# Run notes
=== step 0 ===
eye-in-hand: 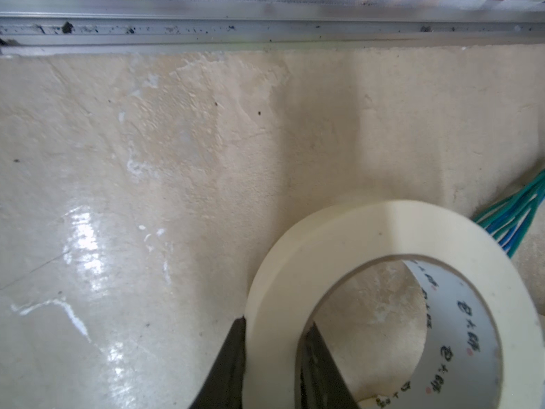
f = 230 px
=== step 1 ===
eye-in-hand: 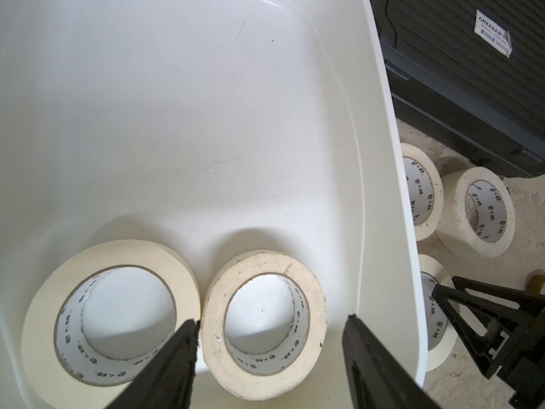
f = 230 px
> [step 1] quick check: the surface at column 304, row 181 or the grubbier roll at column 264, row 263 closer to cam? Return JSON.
{"estimate": "grubbier roll at column 264, row 263"}
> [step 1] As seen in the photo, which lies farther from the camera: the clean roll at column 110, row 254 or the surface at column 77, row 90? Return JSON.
{"estimate": "surface at column 77, row 90"}
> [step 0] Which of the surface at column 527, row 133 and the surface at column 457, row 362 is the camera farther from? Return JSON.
{"estimate": "surface at column 527, row 133"}
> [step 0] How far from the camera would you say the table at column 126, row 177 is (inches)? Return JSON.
{"estimate_in": 4.2}
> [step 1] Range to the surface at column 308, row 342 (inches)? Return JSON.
{"estimate_in": 8.6}
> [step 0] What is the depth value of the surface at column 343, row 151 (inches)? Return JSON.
{"estimate_in": 5.4}
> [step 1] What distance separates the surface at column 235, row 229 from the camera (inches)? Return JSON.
{"estimate_in": 9.8}
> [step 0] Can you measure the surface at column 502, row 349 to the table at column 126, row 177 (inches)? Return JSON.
{"estimate_in": 6.6}
